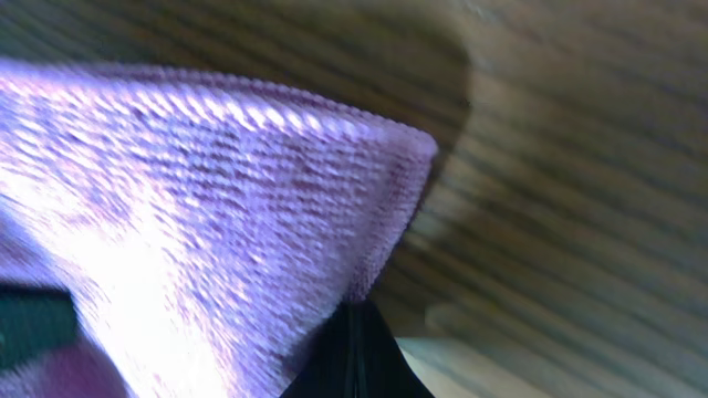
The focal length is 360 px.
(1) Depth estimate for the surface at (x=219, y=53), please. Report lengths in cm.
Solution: Approximately 8.5 centimetres.
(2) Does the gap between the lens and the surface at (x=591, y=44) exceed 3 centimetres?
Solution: Yep.
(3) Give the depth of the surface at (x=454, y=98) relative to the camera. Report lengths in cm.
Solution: Approximately 7.2 centimetres.
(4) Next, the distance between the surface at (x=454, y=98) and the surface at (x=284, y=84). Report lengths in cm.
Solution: Approximately 3.8 centimetres.
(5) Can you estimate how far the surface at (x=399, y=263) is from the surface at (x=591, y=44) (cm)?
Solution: Approximately 5.8 centimetres.
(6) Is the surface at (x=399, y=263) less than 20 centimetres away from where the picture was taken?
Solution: Yep.
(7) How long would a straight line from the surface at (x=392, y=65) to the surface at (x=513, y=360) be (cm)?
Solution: Approximately 7.5 centimetres.
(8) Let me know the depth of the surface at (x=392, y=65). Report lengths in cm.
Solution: Approximately 7.4 centimetres.
